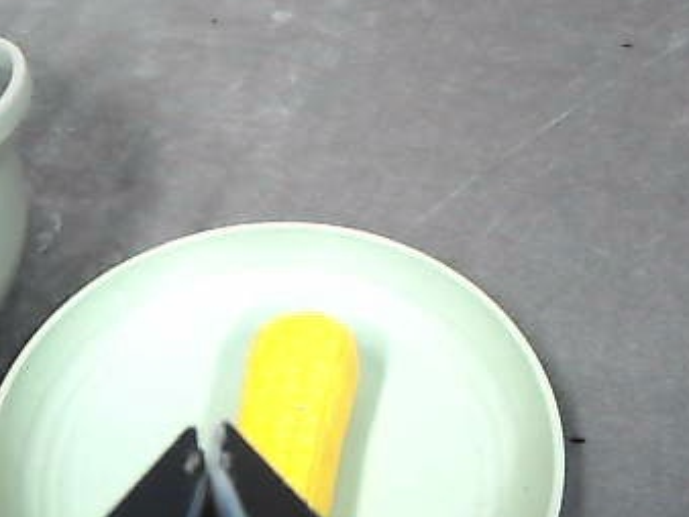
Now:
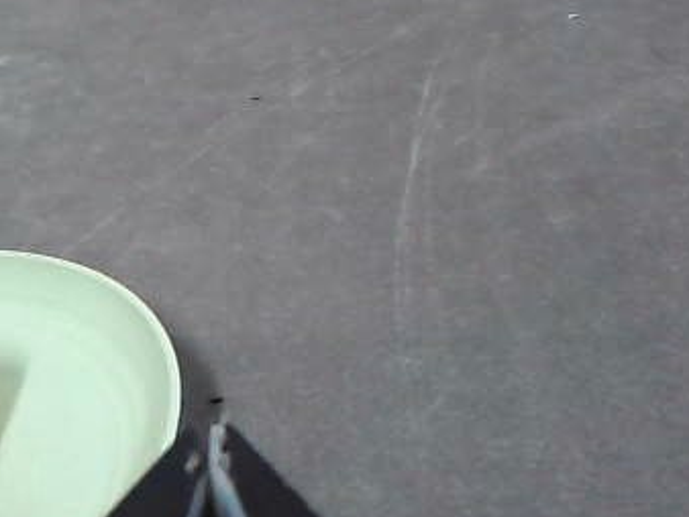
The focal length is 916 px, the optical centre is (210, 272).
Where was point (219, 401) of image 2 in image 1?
[580, 442]
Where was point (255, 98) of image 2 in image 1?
[627, 46]
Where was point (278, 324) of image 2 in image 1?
[644, 361]
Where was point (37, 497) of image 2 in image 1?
[407, 509]
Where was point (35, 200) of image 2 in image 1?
[385, 147]
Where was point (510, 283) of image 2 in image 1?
out of view
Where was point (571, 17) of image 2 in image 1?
out of view
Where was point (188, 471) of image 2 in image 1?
on the gripper
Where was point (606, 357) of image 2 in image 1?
out of view
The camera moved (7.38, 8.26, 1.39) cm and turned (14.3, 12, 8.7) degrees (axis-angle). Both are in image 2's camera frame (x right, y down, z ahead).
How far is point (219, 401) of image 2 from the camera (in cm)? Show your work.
Match in image 1: (580, 442)
Lens distortion: small
With the camera's turn undone = (580, 442) rotated by (-14.3, -12, -8.7) degrees = (428, 629)
Shift in y = 629 − 401 = 228 px
Pixels from centre = 629 − 272 = 357 px
Depth = (focal length × move down − pixels from centre × move ahead) / shift = (916 × 8.26 − 357 × 1.39) / 228 = (7566.16 − 496.23) / 228 = 7069.93 / 228 = 31.0 cm
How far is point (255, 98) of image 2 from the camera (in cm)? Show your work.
Match in image 1: (627, 46)
Lens distortion: small
With the camera's turn undone = (627, 46) rotated by (-14.3, -12, -8.7) degrees = (385, 245)
Shift in y = 245 − 98 = 147 px
Pixels from centre = 245 − 272 = -27 px
Depth = (focal length × move down − pixels from centre × move ahead) / shift = (916 × 8.26 − (-27) × 1.39) / 147 = (7566.16 − (-37.53)) / 147 = 7603.69 / 147 = 51.7 cm
